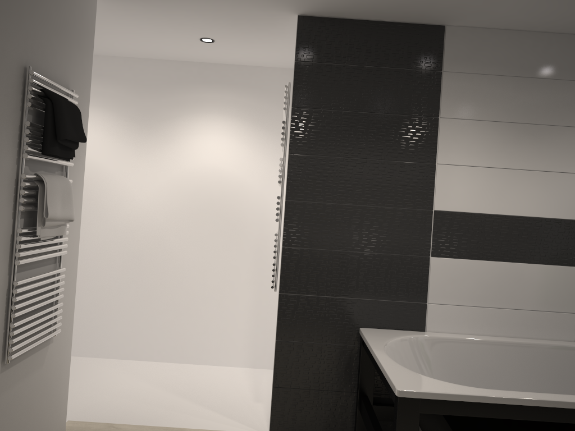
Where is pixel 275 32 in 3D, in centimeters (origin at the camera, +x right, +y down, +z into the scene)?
(-8, -112, 335)

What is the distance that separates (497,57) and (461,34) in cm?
26

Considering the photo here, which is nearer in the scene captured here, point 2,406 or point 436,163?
point 2,406

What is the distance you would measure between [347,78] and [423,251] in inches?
44.5

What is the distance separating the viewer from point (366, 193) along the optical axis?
2989 mm

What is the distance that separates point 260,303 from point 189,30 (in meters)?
2.22

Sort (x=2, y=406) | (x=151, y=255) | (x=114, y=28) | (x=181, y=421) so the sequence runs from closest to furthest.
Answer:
1. (x=2, y=406)
2. (x=181, y=421)
3. (x=114, y=28)
4. (x=151, y=255)

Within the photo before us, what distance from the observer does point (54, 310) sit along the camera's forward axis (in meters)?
2.60

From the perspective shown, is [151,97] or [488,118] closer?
[488,118]

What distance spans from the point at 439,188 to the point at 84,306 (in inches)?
119

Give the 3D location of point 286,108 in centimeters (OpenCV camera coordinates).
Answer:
(-1, -56, 306)

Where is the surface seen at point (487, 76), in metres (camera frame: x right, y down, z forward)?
(1.21, -0.74, 3.00)

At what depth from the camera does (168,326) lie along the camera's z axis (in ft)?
13.7

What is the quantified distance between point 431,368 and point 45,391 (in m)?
2.09

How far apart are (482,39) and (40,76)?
244 centimetres

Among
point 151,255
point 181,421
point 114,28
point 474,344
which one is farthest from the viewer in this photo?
point 151,255

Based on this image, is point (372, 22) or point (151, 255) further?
point (151, 255)

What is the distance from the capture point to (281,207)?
3048 mm

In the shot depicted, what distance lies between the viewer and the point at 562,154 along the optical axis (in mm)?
2998

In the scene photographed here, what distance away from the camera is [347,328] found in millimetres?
2979

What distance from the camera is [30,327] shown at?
228cm

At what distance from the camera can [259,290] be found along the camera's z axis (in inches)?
164

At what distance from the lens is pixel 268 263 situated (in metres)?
4.17
